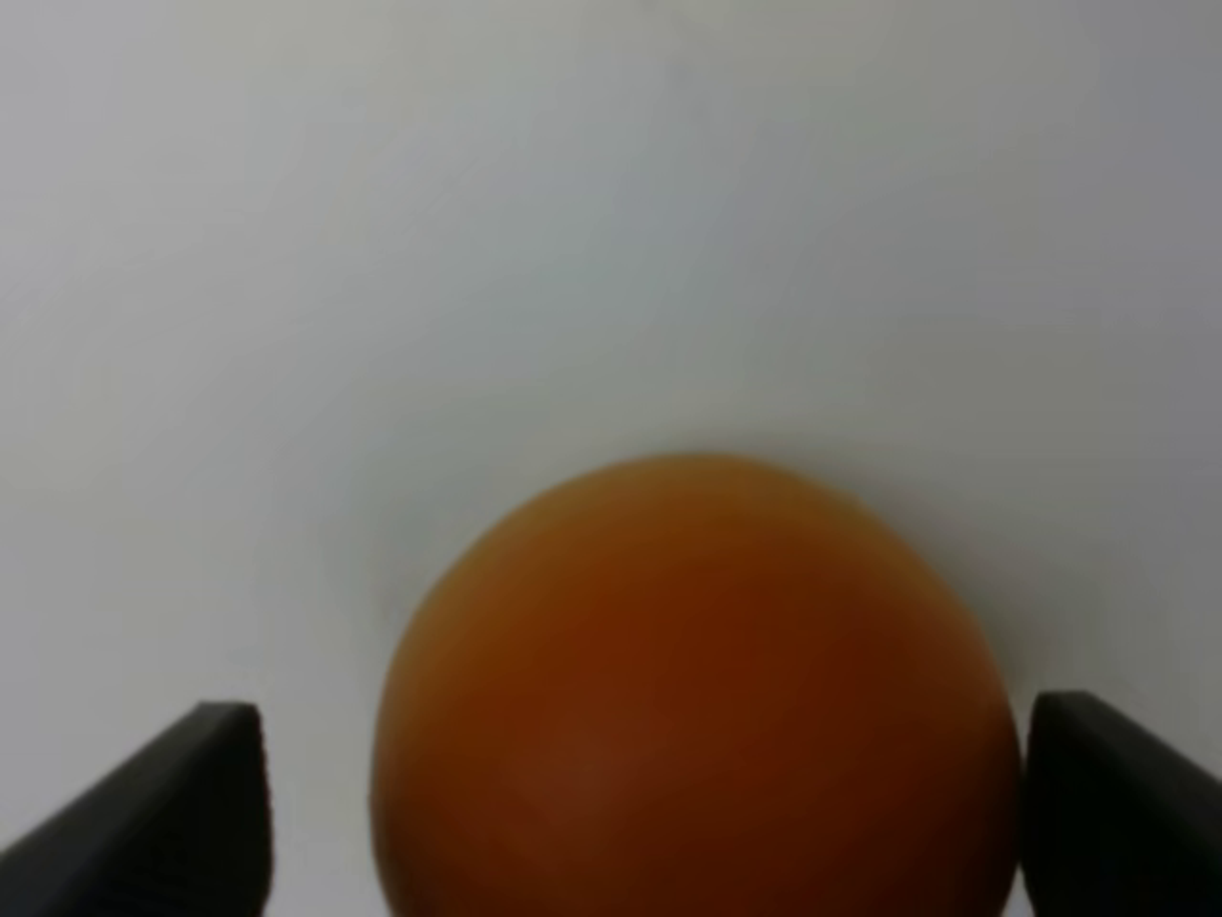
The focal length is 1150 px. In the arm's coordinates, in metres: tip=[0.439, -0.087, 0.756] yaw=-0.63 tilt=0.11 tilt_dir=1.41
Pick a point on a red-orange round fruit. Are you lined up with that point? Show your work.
Red-orange round fruit: at (695, 690)
Going straight down, the gripper lands at: (652, 762)
Error right in the picture ≈ 0.004 m
Error up in the picture ≈ 0.017 m
Picture right, in the arm's axes = (cos(yaw), sin(yaw)) = (cos(-0.63), sin(-0.63)) = (0.808, -0.589)
Picture up, in the arm's axes = (-sin(yaw), cos(yaw)) = (0.589, 0.808)
Move = error right × picture right + error up × picture up = 0.004 × (0.808, -0.589) + 0.017 × (0.589, 0.808) = (0.013, 0.011) m
Target = tip + move = (0.439, -0.087) + (0.013, 0.011) = (0.452, -0.076) m
Length of the move = √(0.013² + 0.011²) = 0.017 m
Lined up (within 0.02 m)? 0.017 < 0.02, so yes
